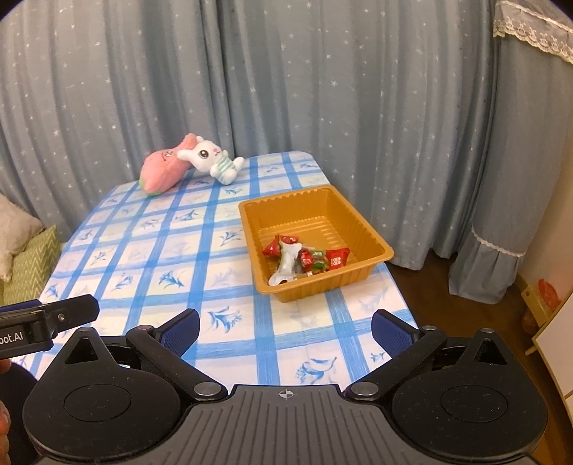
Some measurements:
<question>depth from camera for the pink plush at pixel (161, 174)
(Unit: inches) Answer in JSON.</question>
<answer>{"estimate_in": 28.5}</answer>
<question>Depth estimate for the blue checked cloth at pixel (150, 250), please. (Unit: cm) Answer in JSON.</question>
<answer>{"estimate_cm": 56.2}</answer>
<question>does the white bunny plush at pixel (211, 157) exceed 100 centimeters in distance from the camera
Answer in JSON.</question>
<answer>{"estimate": false}</answer>
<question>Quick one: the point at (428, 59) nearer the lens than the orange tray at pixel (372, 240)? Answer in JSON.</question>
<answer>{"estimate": false}</answer>
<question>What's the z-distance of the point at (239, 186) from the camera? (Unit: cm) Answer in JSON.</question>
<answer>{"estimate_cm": 76.5}</answer>
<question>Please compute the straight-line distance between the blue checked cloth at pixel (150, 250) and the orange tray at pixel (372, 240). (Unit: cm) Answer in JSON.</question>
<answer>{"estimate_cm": 47.1}</answer>
